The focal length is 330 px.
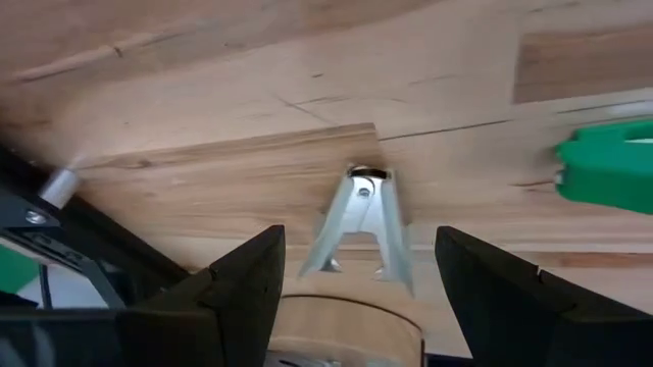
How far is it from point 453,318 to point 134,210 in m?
0.242

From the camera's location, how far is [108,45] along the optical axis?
102mm

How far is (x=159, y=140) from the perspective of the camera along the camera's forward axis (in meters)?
0.136

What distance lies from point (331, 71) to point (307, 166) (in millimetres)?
46

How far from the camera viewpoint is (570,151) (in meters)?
0.095

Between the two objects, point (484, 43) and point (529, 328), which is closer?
point (529, 328)

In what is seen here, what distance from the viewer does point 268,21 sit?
0.089 metres

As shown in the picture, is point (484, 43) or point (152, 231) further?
point (152, 231)

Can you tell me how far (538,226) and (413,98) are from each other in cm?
9.3

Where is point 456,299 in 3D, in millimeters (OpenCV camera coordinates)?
(34, 30, 89)

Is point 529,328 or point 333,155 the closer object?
point 529,328

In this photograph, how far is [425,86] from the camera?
9.8cm

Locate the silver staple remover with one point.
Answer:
[359, 226]

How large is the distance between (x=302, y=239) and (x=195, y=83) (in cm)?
10.6

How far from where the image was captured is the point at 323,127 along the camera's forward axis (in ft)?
0.387

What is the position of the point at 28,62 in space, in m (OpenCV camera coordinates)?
(-0.103, -0.043, 0.112)

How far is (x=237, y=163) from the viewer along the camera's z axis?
14.1 cm

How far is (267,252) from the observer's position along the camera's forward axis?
0.084m
